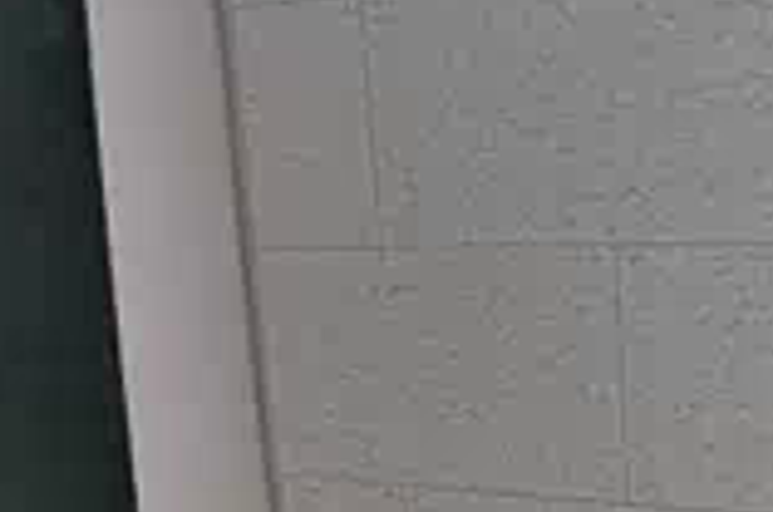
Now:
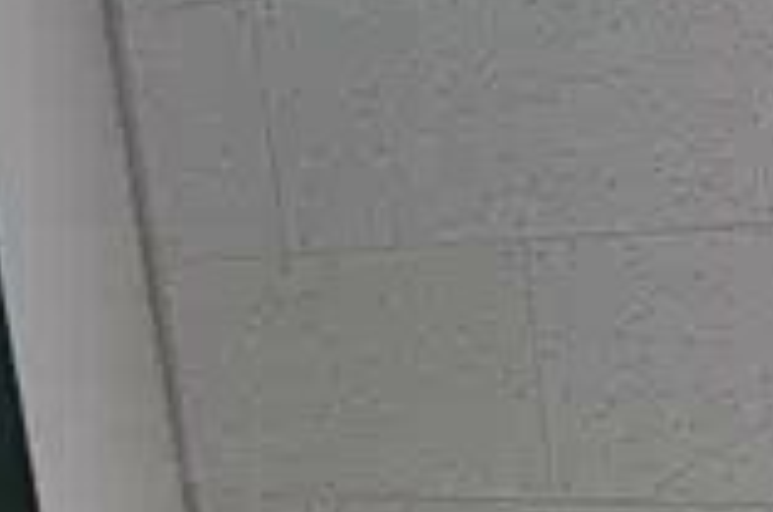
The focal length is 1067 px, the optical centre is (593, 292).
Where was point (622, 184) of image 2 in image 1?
[716, 196]
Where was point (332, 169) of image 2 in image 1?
[429, 167]
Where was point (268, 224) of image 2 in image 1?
[364, 217]
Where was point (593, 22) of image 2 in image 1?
[695, 34]
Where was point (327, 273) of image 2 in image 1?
[419, 268]
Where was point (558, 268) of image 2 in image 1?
[647, 275]
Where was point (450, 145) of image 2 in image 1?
[547, 149]
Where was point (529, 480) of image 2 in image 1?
[606, 482]
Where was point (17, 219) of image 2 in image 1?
[128, 202]
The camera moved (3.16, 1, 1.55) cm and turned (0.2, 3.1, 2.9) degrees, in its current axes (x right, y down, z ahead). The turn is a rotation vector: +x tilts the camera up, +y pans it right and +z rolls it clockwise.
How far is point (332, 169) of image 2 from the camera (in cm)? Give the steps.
In image 1: (429, 167)
Lens distortion: small
With the camera's turn undone = (429, 167) rotated by (-0.2, -3.1, -2.9) degrees = (363, 180)
Disparity in x = 363 - 332 = 31 px
Pixels from centre = 363 - 593 = -230 px
Depth = (focal length * move right - pixels from centre * move ahead) / disparity = (1067 * 3.16 - (-230) * 1.55) / 31 = (3371.72 - (-356.5)) / 31 = 3728.22 / 31 = 120.3 cm
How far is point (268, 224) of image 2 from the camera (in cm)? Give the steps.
In image 1: (364, 217)
Lens distortion: small
With the camera's turn undone = (364, 217) rotated by (-0.2, -3.1, -2.9) degrees = (299, 233)
Disparity in x = 299 - 268 = 31 px
Pixels from centre = 299 - 593 = -294 px
Depth = (focal length * move right - pixels from centre * move ahead) / disparity = (1067 * 3.16 - (-294) * 1.55) / 31 = (3371.72 - (-455.7)) / 31 = 3827.42 / 31 = 123.5 cm
